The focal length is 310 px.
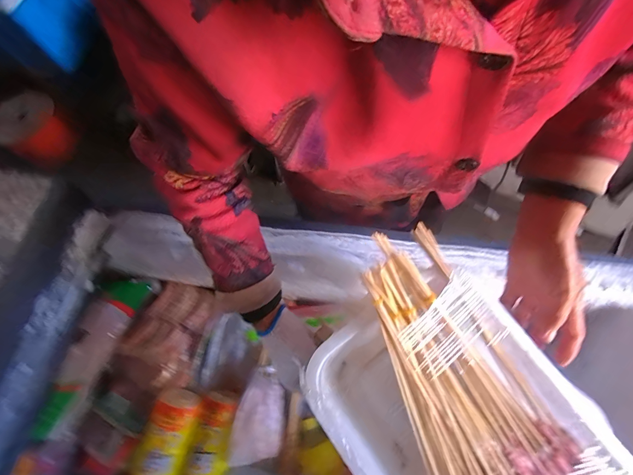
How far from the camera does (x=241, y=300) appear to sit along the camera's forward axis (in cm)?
38.0

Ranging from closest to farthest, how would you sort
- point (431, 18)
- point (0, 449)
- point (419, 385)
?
point (431, 18)
point (419, 385)
point (0, 449)

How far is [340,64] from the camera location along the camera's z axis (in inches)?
7.43

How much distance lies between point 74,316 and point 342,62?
570mm

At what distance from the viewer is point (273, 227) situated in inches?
21.27

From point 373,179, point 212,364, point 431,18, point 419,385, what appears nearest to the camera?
point 431,18

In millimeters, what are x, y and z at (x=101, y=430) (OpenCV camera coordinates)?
(-509, 457, 741)

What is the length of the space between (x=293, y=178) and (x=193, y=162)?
0.847ft

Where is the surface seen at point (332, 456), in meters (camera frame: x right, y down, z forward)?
(0.030, 0.429, 0.615)

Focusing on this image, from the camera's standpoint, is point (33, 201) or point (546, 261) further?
point (33, 201)

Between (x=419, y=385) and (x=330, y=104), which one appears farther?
(x=419, y=385)

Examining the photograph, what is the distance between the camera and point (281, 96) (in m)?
0.202

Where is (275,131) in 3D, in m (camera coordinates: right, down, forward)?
(-0.029, -0.074, 0.220)

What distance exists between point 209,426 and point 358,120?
2.159 feet

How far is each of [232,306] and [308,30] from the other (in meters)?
0.303

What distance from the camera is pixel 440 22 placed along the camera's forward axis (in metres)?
0.145

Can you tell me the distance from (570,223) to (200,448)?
70.9 centimetres

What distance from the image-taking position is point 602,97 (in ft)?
1.005

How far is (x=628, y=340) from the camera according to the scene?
447 mm

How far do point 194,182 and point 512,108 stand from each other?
30.1 cm

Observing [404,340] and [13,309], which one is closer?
[404,340]

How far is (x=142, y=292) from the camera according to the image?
30.15 inches

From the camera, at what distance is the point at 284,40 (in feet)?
0.579
